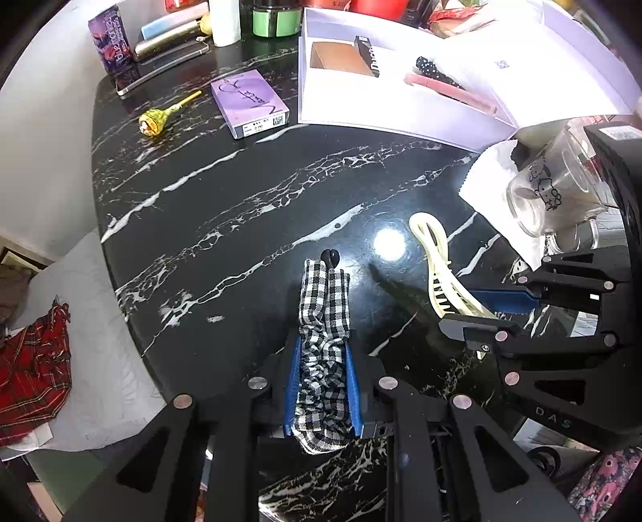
Is it more than 10 centimeters from the camera to the surface at (221, 70)?
Options: No | Yes
Yes
Kindly provide the distance between the surface at (232, 421) and the surface at (328, 408).
Options: 5 centimeters | 10 centimeters
5 centimeters
Measured from the camera, is the surface at (428, 357) farther than the surface at (232, 421)?
Options: No | Yes
Yes
Tell me the distance from the camera to the surface at (266, 91).
Options: 181 centimeters | 18 centimeters | 83 centimeters | 38 centimeters
18 centimeters
Given the surface at (328, 408) and the surface at (248, 257), return the one closer to the camera.
Options: the surface at (248, 257) | the surface at (328, 408)
the surface at (328, 408)
Checking: how far is the surface at (332, 97) from my camera right now?
Options: 34 centimeters | 16 centimeters
16 centimeters
